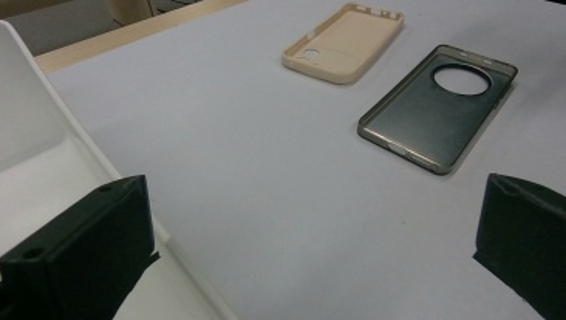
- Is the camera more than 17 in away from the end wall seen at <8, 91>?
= No
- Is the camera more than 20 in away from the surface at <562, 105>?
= No
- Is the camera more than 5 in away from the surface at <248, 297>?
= Yes
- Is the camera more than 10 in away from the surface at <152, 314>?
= No
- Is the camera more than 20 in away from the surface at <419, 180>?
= No
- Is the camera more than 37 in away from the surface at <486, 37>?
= No
